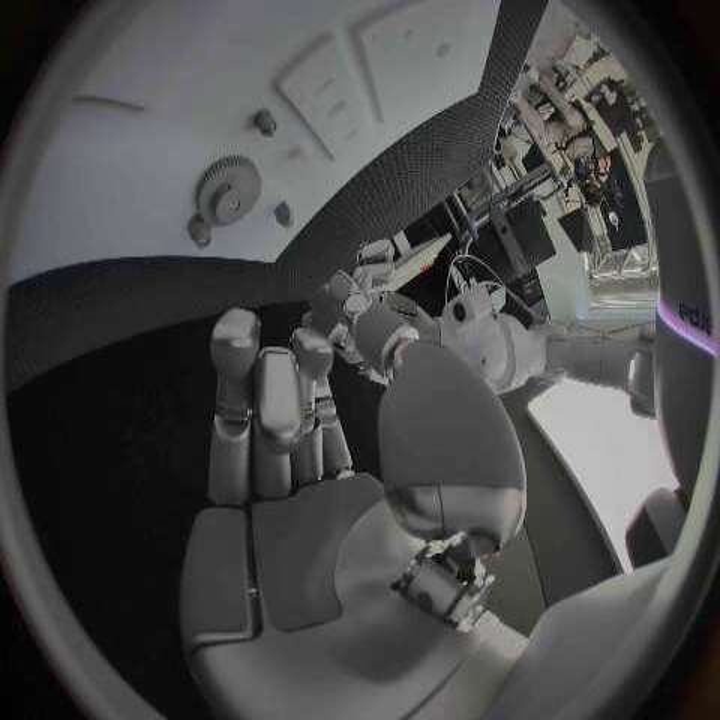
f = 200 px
- Out of the spot at (x=227, y=176) and the spot at (x=357, y=179), which is closer in?
- The spot at (x=227, y=176)
- depth from camera for the spot at (x=323, y=146)
- 6.2in
- the depth at the spot at (x=188, y=222)?
- 5.2in
- Which is farther from the spot the photo was taken from, the spot at (x=360, y=230) or the spot at (x=432, y=153)?
- The spot at (x=360, y=230)
- Quick one: depth of the spot at (x=428, y=251)?
- 49.6in
